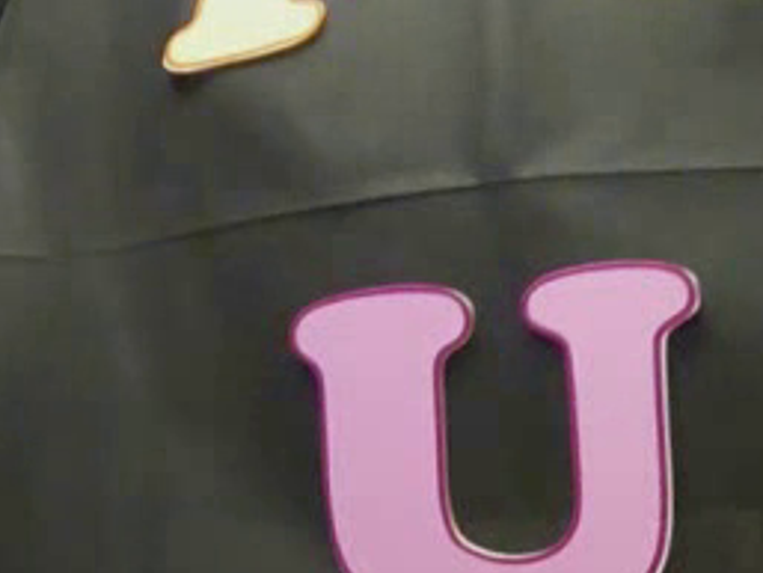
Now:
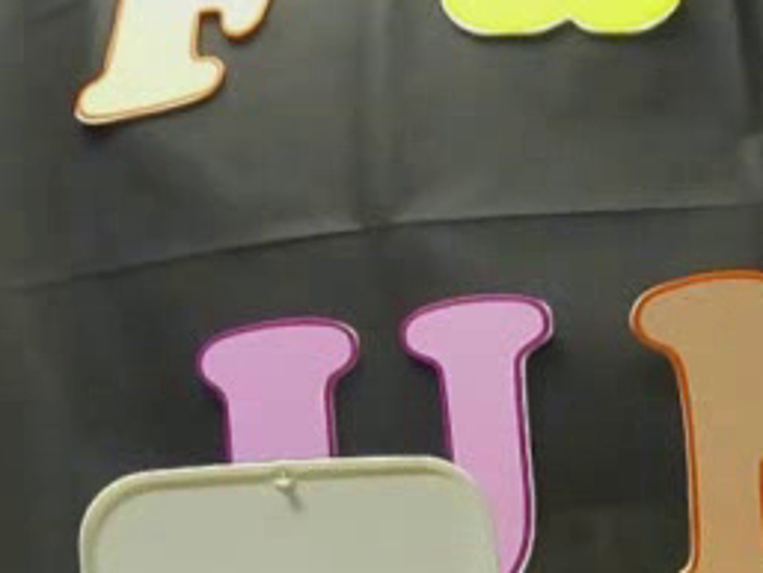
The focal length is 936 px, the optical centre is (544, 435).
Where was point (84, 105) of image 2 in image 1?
[172, 53]
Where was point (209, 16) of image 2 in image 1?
out of view
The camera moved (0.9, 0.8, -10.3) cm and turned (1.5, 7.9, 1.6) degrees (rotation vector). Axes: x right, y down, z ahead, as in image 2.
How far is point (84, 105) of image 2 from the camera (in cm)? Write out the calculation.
In image 1: (172, 53)
Lens distortion: too large to triangulate
Estimated depth ≈ 81.6 cm
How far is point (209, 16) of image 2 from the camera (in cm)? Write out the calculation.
In image 1: out of view, so can't triangulate
Estimated depth ≈ 82.4 cm
